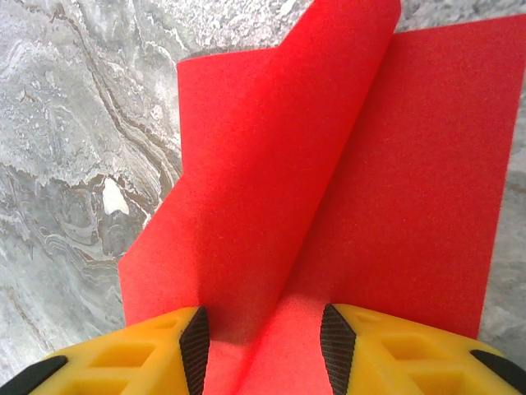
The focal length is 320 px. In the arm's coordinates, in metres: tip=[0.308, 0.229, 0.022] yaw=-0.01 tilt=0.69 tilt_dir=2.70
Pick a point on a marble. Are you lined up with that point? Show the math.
Marble: at (90, 143)
Spot straight below the gripper: (267, 319)
Error right in the image ≈ -0.110 m
Error up in the image ≈ 0.052 m
Image right, in the arm's axes = (cos(yaw), sin(yaw)) = (cos(-0.01), sin(-0.01)) = (1.000, -0.010)
Image up, in the arm's axes = (-sin(yaw), cos(yaw)) = (0.010, 1.000)
Move = error right · image right + error up · image up = -0.110 · (1.000, -0.010) + 0.052 · (0.010, 1.000) = (-0.109, 0.053) m
Goal = tip + move = (0.308, 0.229) + (-0.109, 0.053) = (0.199, 0.282) m
Length of the move = √((-0.109)² + 0.053²) = 0.121 m
Lined up (within 0.02 m)? 0.121 ≥ 0.02, so no
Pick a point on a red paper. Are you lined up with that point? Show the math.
Red paper: at (397, 243)
Spot straight below the gripper: (267, 319)
Error right in the image ≈ 0.033 m
Error up in the image ≈ 0.026 m
Image right, in the arm's axes = (cos(yaw), sin(yaw)) = (cos(-0.01), sin(-0.01)) = (1.000, -0.010)
Image up, in the arm's axes = (-sin(yaw), cos(yaw)) = (0.010, 1.000)
Move = error right · image right + error up · image up = 0.033 · (1.000, -0.010) + 0.026 · (0.010, 1.000) = (0.033, 0.026) m
Goal = tip + move = (0.308, 0.229) + (0.033, 0.026) = (0.341, 0.255) m
Length of the move = √(0.033² + 0.026²) = 0.042 m
Lined up (within 0.02 m)? 0.042 ≥ 0.02, so no
